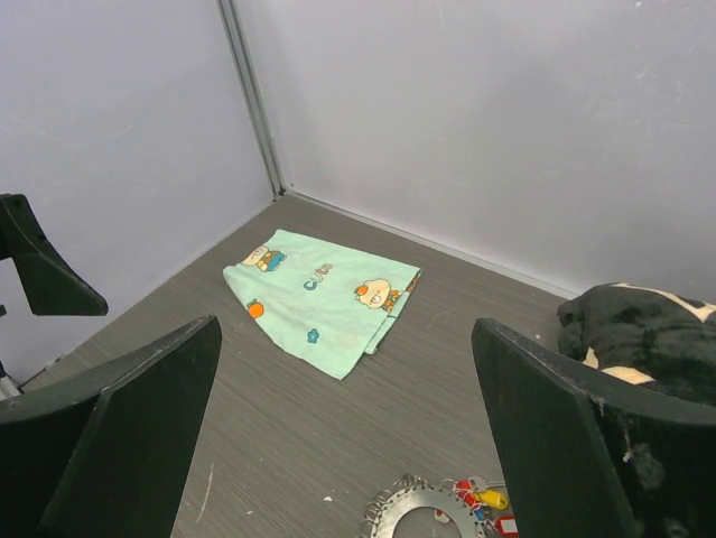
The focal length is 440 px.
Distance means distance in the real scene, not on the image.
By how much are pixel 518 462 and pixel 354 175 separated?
912mm

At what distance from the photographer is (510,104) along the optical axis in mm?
675

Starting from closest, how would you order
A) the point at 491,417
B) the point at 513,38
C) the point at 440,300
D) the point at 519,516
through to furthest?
1. the point at 519,516
2. the point at 491,417
3. the point at 513,38
4. the point at 440,300

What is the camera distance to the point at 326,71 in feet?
2.80

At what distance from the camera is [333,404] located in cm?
68.9

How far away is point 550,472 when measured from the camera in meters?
0.09

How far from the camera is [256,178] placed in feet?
3.70

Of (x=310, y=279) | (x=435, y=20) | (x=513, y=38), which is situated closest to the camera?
(x=513, y=38)

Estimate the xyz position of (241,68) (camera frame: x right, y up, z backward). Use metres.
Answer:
(-0.258, 0.443, -0.970)

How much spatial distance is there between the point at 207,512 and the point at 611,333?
1.893 ft

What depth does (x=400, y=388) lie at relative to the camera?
695mm

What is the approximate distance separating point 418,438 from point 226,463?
0.28 metres

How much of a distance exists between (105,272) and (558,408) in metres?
0.97

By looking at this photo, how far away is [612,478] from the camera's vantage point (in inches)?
2.82

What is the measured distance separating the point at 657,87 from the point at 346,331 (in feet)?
1.85

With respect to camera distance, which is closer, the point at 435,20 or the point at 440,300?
the point at 435,20

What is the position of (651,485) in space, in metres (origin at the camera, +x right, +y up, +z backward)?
(0.042, -0.031, -0.063)

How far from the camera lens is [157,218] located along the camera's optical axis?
0.94 m

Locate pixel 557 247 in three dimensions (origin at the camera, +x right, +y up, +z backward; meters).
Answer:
(0.347, 0.038, -0.769)

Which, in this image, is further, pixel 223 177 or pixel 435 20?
pixel 223 177

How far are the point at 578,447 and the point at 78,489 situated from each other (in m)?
0.09

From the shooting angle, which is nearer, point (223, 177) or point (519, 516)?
point (519, 516)

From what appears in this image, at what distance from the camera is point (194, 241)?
1.04 metres
